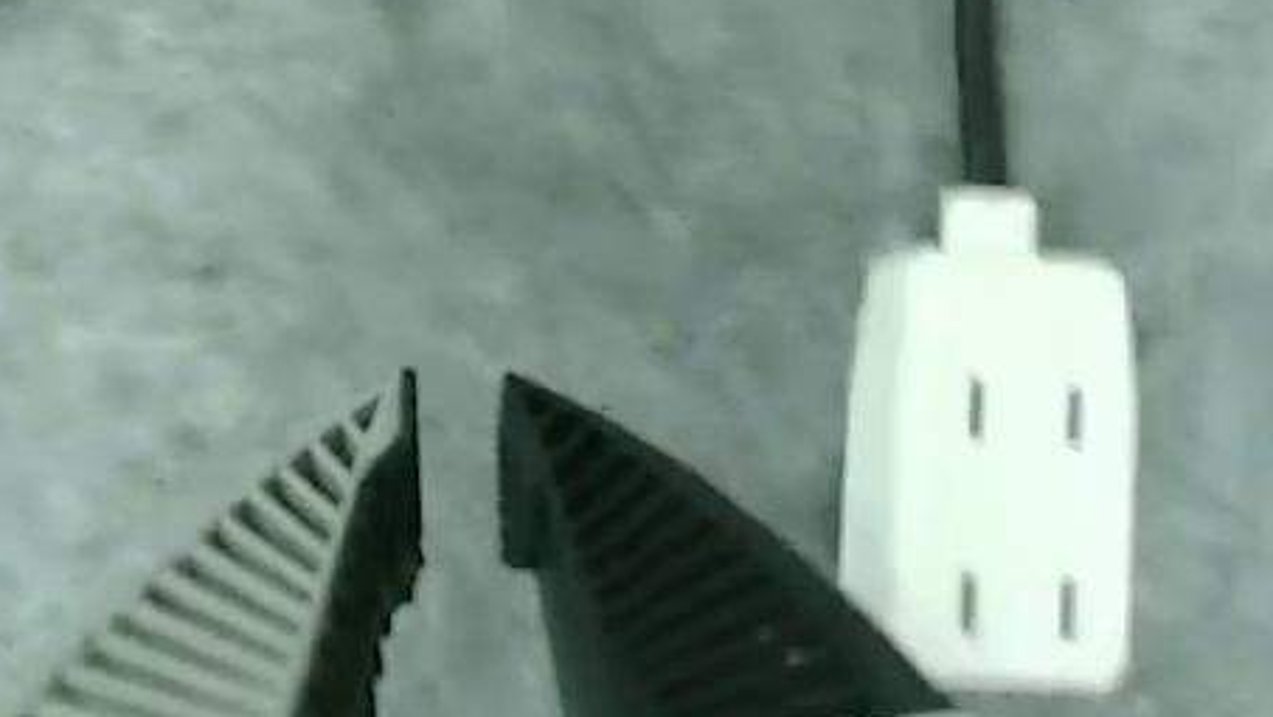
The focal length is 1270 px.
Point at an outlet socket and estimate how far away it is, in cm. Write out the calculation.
Location: (990, 468)
Endpoints: (982, 688), (997, 188)
Size in the image = sqrt((997 - 982)^2 + (688 - 188)^2) = 500 px
True size ≈ 6.1 cm
Depth = focal length * true size / size in the image = 1270 * 6.1 / 500 = 15.5 cm
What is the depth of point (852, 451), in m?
0.158
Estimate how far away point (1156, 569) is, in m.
0.168
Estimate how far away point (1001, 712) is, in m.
0.169
